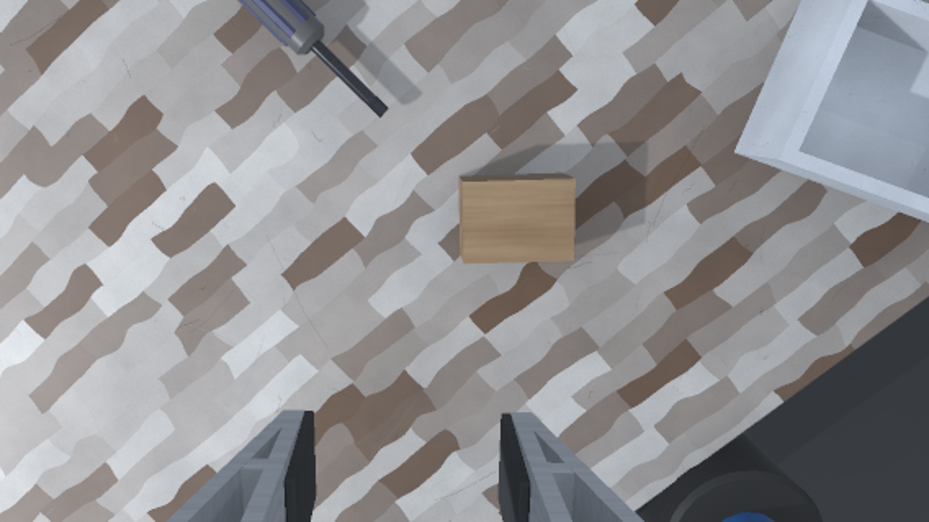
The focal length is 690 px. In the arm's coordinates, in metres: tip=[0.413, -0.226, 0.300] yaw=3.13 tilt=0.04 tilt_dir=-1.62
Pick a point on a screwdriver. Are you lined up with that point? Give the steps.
Screwdriver: at (277, 7)
Spot straight below the gripper: (407, 217)
Offset right in the image ~ -0.065 m
Offset up in the image ~ 0.109 m
Image right, in the arm's axes = (cos(yaw), sin(yaw)) = (cos(3.13), sin(3.13)) = (-1.000, 0.012)
Image up, in the arm's axes = (-sin(yaw), cos(yaw)) = (-0.012, -1.000)
Move = offset right * image right + offset up * image up = -0.065 * (-1.000, 0.012) + 0.109 * (-0.012, -1.000) = (0.064, -0.110) m
New position = tip + move = (0.413, -0.226) + (0.064, -0.110) = (0.477, -0.336) m
Length of the move = sqrt(0.064**2 + (-0.110)**2) = 0.127 m
Lined up (within 0.02 m)? 0.127 >= 0.02, so no
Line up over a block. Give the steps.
Block: at (517, 218)
Spot straight below the gripper: (407, 217)
Offset right in the image ~ 0.056 m
Offset up in the image ~ 0.005 m
Image right, in the arm's axes = (cos(yaw), sin(yaw)) = (cos(3.13), sin(3.13)) = (-1.000, 0.012)
Image up, in the arm's axes = (-sin(yaw), cos(yaw)) = (-0.012, -1.000)
Move = offset right * image right + offset up * image up = 0.056 * (-1.000, 0.012) + 0.005 * (-0.012, -1.000) = (-0.056, -0.004) m
New position = tip + move = (0.413, -0.226) + (-0.056, -0.004) = (0.357, -0.230) m
Length of the move = sqrt((-0.056)**2 + (-0.004)**2) = 0.056 m
Lined up before moving (within 0.02 m)? 0.056 >= 0.02, so no
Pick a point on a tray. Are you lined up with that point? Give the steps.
Tray: at (877, 103)
Spot straight below the gripper: (407, 217)
Offset right in the image ~ 0.245 m
Offset up in the image ~ 0.061 m
Image right, in the arm's axes = (cos(yaw), sin(yaw)) = (cos(3.13), sin(3.13)) = (-1.000, 0.012)
Image up, in the arm's axes = (-sin(yaw), cos(yaw)) = (-0.012, -1.000)
Move = offset right * image right + offset up * image up = 0.245 * (-1.000, 0.012) + 0.061 * (-0.012, -1.000) = (-0.246, -0.058) m
New position = tip + move = (0.413, -0.226) + (-0.246, -0.058) = (0.167, -0.284) m
Length of the move = sqrt((-0.246)**2 + (-0.058)**2) = 0.253 m
Lined up (within 0.02 m)? 0.253 >= 0.02, so no
